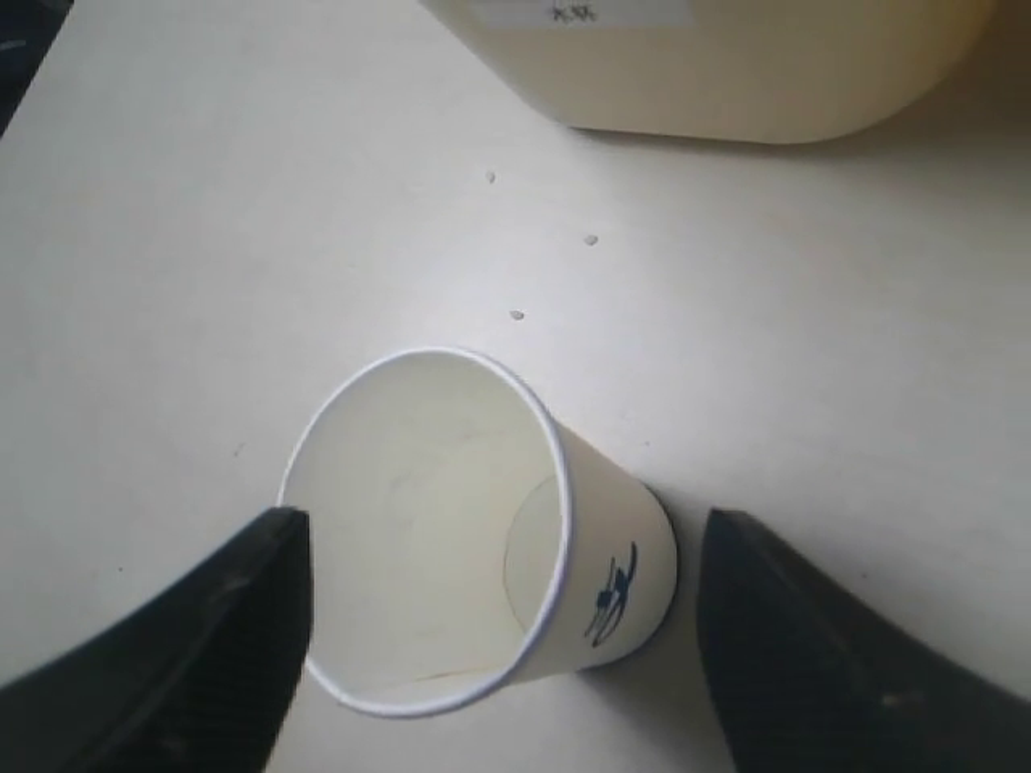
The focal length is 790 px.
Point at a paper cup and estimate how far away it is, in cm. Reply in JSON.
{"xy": [492, 556], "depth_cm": 24.2}
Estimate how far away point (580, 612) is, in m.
0.152
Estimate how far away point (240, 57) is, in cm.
43.7
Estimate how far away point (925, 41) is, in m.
0.196
